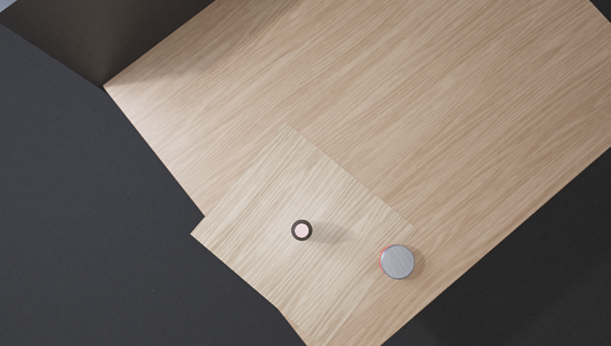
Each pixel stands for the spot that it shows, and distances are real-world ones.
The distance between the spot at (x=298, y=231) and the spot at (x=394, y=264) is 26cm.
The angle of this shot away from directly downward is 6 degrees.
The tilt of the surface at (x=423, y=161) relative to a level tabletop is 0 degrees.
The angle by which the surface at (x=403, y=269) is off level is 0 degrees.
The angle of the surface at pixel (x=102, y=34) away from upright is 0 degrees.
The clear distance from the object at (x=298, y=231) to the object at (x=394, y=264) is 18cm.
